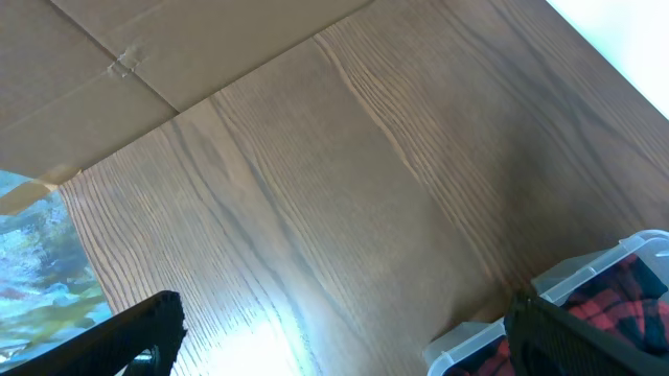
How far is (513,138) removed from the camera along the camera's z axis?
49.3 cm

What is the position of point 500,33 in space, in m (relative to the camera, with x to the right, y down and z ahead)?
(0.261, -0.248, 0.538)

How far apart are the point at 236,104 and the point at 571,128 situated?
502mm

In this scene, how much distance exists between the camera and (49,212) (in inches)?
20.39

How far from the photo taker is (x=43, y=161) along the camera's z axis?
1.536 ft

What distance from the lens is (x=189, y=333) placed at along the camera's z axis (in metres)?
0.444

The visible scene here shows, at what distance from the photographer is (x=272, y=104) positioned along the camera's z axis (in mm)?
525

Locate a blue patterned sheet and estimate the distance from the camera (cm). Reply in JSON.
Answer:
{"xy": [42, 251], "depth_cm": 54.4}

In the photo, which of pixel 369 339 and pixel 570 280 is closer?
pixel 570 280

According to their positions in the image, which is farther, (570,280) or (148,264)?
(148,264)

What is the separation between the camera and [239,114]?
1.717ft

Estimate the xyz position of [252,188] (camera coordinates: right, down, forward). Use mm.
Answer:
(-122, 0, 492)

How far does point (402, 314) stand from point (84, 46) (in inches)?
19.44

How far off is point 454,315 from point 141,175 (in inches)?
19.09

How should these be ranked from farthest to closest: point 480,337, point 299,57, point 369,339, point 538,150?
point 299,57, point 538,150, point 369,339, point 480,337

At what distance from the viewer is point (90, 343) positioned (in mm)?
67

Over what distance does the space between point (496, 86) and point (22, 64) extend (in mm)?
598

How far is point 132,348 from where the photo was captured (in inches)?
3.06
